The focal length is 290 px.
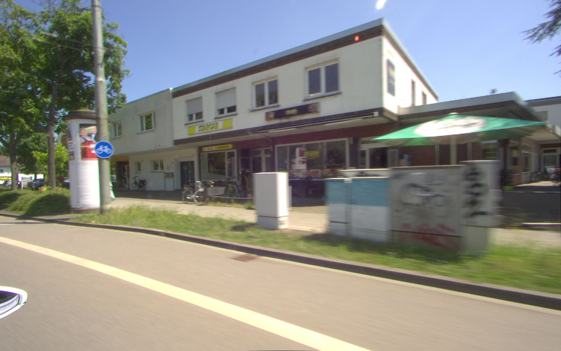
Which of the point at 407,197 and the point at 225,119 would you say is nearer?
the point at 407,197

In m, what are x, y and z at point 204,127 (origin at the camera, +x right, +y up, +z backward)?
(-4.63, 3.11, -17.46)

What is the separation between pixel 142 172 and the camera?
2565 cm

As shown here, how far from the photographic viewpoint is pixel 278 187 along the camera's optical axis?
23.7 feet

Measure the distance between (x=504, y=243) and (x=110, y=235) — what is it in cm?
914

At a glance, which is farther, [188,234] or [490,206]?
[188,234]

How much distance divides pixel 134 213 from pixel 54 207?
5.21 metres

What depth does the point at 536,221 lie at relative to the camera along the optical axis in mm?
7114

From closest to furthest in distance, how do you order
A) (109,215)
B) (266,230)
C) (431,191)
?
(431,191), (266,230), (109,215)

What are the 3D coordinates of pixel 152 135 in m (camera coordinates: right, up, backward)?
(-9.28, 3.17, -20.80)

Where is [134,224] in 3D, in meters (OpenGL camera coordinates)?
(-4.64, -1.33, -9.09)

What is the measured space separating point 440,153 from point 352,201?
30.1 ft

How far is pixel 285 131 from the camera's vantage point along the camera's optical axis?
15.0 meters

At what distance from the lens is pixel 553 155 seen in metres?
25.6

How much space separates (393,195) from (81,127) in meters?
12.3

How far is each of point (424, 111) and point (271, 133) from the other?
744 cm

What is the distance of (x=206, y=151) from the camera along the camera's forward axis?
20501 millimetres

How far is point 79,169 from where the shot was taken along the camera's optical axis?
11.8 metres

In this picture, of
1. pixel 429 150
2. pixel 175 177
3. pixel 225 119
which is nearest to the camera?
pixel 429 150

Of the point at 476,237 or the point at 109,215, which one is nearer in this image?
the point at 476,237

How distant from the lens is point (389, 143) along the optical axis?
1000 cm

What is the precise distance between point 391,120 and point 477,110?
3087 millimetres

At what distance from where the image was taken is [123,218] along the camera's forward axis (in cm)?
973
